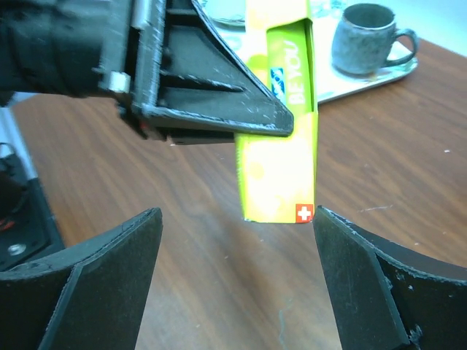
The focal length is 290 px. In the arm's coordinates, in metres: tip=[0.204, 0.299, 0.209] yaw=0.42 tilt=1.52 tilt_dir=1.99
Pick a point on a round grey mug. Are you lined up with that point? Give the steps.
Round grey mug: pixel (365, 36)
Where the gripper would land, going straight down: (256, 306)
Offset right in the image ≈ 0.182 m
Offset up in the image ≈ 0.348 m
Image right, in the arm's axes = (cos(yaw), sin(yaw)) = (cos(0.42), sin(0.42)) = (0.913, 0.408)
Image up, in the arm's axes = (-sin(yaw), cos(yaw)) = (-0.408, 0.913)
Move = offset right * image right + offset up * image up = 0.182 * (0.913, 0.408) + 0.348 * (-0.408, 0.913) = (0.024, 0.392) m
New position = tip + move = (0.204, 0.299) + (0.024, 0.392) = (0.228, 0.691) m
Length of the move = sqrt(0.024^2 + 0.392^2) = 0.393 m
Lined up (within 0.02 m)? 0.393 >= 0.02, so no
